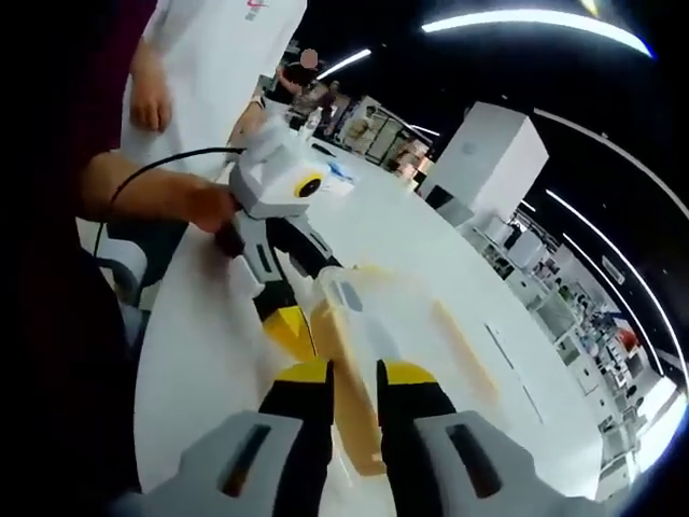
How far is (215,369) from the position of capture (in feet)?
0.469

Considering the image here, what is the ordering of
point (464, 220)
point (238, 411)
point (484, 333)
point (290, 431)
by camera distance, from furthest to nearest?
point (464, 220)
point (484, 333)
point (238, 411)
point (290, 431)

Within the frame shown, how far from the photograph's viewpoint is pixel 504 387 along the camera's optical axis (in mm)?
304

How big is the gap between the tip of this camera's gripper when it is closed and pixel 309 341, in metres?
0.055

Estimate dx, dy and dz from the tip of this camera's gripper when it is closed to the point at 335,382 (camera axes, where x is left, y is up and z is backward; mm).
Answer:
(25, -17, 5)

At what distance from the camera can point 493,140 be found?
2489 mm

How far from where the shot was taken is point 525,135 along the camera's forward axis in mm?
2208

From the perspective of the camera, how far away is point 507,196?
9.149 feet

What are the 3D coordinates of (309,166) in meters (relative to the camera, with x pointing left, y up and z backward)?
(0.038, 0.076, -0.167)

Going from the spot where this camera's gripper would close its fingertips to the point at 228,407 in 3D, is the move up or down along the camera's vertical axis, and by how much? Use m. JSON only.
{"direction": "down", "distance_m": 0.054}

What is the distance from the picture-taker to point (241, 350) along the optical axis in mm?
171

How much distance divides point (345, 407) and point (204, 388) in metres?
0.112

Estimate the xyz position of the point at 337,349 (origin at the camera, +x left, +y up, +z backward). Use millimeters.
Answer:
(12, -53, -131)

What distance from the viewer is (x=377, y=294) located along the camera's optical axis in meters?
0.224

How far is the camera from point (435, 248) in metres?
0.718

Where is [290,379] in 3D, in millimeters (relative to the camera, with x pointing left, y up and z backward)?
(30, -53, -89)

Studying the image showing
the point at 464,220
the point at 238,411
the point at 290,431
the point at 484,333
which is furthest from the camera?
the point at 464,220

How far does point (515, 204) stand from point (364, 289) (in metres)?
3.829

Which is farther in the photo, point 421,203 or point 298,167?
point 421,203

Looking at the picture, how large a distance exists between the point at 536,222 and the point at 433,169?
3781mm

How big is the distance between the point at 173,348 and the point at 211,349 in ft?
0.116

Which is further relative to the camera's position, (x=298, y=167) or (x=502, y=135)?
(x=502, y=135)

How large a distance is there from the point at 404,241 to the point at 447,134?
3.992 meters

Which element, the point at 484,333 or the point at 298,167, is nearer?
the point at 298,167

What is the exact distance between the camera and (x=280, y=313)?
15.2 cm

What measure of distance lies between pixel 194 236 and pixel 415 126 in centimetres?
618.7

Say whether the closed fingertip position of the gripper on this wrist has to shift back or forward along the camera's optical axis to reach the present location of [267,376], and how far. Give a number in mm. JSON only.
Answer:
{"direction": "forward", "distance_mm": 38}
